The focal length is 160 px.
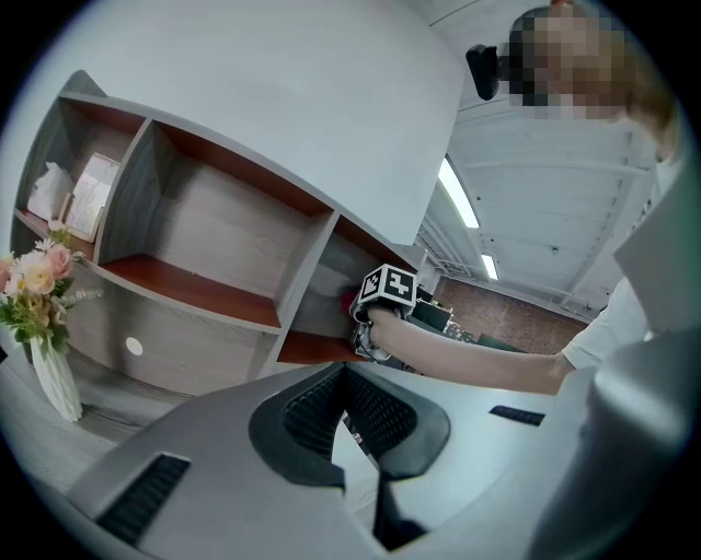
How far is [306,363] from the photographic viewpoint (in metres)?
0.292

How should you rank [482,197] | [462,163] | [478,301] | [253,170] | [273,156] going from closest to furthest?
[253,170], [273,156], [462,163], [482,197], [478,301]

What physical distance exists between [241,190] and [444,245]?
4.214 meters

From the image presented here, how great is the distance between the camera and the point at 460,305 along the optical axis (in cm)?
452.0

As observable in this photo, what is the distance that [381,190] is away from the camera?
1.392ft

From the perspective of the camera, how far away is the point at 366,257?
45.7 centimetres

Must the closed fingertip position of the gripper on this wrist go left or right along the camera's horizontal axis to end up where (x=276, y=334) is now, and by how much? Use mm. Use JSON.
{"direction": "left", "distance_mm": 124}

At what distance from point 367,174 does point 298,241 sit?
25.3 cm

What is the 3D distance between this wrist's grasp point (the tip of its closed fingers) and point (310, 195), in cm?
21.6

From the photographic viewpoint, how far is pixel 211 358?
298 millimetres

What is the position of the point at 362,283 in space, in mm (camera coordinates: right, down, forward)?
(35, 12, 473)

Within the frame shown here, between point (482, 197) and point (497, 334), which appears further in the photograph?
point (497, 334)

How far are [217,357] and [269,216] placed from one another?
346mm

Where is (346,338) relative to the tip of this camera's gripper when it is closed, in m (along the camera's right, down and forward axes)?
(-0.018, 0.131, 0.388)

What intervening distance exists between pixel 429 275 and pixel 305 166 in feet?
17.601

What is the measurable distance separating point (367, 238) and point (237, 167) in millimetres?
264

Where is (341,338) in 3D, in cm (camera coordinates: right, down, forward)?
(-2.6, 18.0, 48.7)

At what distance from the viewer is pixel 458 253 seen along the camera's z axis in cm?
374.6

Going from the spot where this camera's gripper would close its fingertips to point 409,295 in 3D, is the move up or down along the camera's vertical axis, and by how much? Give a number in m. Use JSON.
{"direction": "up", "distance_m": 0.027}

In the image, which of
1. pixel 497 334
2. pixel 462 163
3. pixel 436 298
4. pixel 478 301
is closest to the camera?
pixel 462 163

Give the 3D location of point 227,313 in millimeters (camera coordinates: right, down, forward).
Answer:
(-179, 49, 206)

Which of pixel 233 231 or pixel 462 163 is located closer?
pixel 233 231

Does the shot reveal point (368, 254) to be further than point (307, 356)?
Yes

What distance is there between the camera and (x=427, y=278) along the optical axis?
494.8cm

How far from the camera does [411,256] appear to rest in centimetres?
41.2

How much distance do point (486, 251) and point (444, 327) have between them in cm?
228.5

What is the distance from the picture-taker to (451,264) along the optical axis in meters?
4.187
